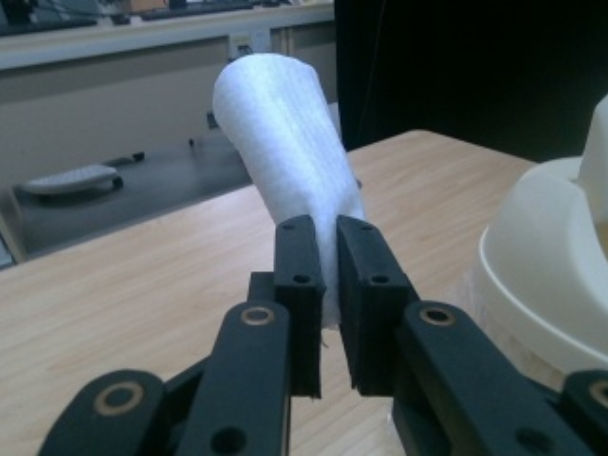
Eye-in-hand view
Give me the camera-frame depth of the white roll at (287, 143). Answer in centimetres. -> Approximately 10.2cm.
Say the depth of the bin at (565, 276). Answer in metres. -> Approximately 0.151m.
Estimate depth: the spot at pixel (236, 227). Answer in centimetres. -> Approximately 48.7cm.
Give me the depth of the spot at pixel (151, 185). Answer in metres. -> Approximately 1.911m.
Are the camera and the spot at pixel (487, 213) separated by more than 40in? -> No.
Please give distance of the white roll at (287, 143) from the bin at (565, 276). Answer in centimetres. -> Approximately 11.5cm.
